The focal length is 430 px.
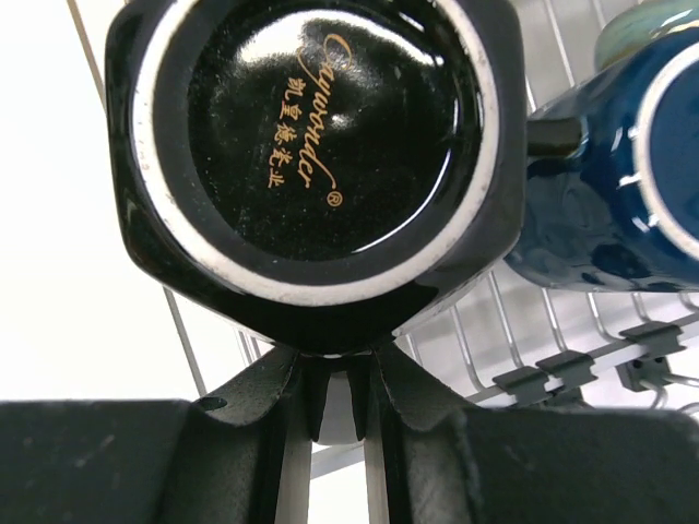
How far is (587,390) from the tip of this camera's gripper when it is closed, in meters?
0.150

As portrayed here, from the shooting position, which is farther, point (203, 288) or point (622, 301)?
point (622, 301)

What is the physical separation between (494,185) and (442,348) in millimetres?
148

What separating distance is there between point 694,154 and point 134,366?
256 mm

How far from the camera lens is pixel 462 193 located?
0.241 feet

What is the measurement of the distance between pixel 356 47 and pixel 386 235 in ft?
0.109

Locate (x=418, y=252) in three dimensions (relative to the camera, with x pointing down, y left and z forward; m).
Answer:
(-0.002, -0.012, 0.074)

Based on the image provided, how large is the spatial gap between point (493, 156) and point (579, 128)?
0.079 metres

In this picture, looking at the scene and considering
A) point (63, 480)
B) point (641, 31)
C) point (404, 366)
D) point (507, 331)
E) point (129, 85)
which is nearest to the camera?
point (63, 480)

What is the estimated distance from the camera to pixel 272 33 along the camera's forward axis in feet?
0.243

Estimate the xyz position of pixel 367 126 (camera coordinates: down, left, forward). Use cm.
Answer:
(-2.5, -0.3, 7.6)

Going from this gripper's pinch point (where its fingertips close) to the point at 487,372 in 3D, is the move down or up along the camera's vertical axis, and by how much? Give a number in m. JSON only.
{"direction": "down", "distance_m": 0.033}

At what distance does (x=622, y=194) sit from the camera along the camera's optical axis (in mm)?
123

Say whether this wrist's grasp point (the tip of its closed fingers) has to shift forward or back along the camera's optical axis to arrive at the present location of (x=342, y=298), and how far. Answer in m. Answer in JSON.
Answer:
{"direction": "back", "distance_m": 0.076}

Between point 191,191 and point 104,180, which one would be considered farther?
point 104,180

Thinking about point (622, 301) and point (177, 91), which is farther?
point (622, 301)

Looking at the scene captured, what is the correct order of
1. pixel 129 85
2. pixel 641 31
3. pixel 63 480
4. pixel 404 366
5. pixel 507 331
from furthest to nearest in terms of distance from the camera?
pixel 507 331, pixel 641 31, pixel 404 366, pixel 129 85, pixel 63 480

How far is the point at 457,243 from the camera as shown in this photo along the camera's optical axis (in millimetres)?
74

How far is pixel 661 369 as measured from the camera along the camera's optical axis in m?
0.197

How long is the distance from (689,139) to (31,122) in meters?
0.289

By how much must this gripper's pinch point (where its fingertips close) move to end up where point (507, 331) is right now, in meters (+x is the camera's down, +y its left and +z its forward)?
(0.012, -0.082, 0.062)

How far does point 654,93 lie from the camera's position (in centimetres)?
12.1

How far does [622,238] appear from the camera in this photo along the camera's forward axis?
13.0 cm

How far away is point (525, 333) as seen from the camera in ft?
0.696

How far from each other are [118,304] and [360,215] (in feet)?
0.657

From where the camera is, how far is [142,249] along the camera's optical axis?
0.238ft

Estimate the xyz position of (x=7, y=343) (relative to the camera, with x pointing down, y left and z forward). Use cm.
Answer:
(4.1, 18.1, 22.4)
